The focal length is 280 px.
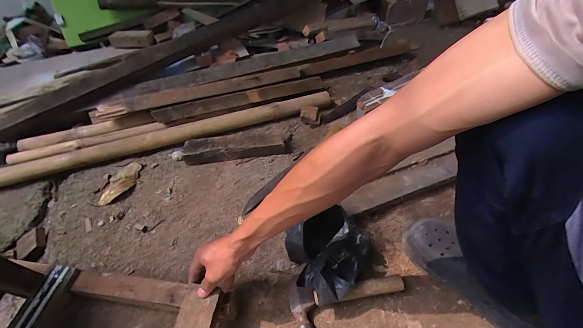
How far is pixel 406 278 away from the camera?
59.1cm

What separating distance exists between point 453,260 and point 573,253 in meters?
0.299

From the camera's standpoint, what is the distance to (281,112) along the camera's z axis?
88.5 centimetres

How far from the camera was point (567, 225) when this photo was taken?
25.3 centimetres

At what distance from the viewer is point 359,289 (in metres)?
0.536

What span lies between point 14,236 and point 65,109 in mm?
372

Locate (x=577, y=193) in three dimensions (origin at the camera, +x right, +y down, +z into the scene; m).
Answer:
(0.237, 0.025, 0.236)

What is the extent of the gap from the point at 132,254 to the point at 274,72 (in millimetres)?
638

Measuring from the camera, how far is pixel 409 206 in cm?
70.4

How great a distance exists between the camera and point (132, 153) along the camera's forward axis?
79.0 cm

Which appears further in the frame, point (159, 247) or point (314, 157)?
point (159, 247)

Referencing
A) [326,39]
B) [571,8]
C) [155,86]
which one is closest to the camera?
[571,8]

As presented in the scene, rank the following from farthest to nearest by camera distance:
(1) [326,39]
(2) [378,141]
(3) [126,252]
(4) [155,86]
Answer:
(1) [326,39]
(4) [155,86]
(3) [126,252]
(2) [378,141]

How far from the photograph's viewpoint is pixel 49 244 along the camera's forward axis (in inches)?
25.33

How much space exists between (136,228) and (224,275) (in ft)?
1.120

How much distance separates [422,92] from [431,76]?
0.018 metres

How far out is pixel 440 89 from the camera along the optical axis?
25.7cm

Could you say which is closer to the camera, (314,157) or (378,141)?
(378,141)

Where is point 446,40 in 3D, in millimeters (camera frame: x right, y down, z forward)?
(758, -606, 1394)

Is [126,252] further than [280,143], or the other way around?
[280,143]

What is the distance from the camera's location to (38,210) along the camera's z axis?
2.347 ft

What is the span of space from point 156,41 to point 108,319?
90.4cm

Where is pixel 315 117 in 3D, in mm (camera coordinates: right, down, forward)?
(77, -147, 901)
